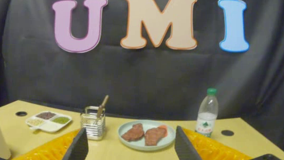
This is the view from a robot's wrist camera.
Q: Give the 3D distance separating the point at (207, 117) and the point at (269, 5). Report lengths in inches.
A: 32.1 inches
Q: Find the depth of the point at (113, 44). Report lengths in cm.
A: 82.0 centimeters
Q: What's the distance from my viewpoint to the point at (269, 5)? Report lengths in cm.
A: 69.8 centimeters
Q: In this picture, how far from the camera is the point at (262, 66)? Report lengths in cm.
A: 74.5 centimeters
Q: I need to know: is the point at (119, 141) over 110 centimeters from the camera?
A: No
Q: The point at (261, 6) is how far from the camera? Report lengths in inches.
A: 28.5 inches
